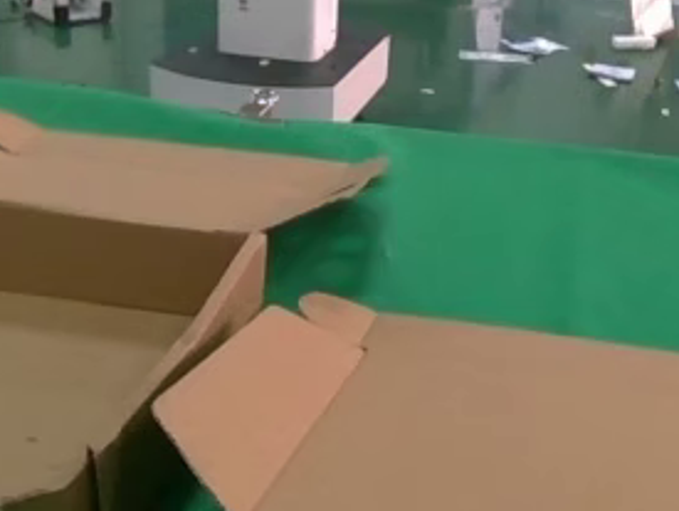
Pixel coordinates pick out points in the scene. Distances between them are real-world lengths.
| range the spot at <223, 376> to the spot at <544, 188> | 381 millimeters |
| the spot at <141, 260> → the spot at <77, 30> length | 3620 millimeters |
| camera range to the spot at <193, 70> | 2520 millimeters |
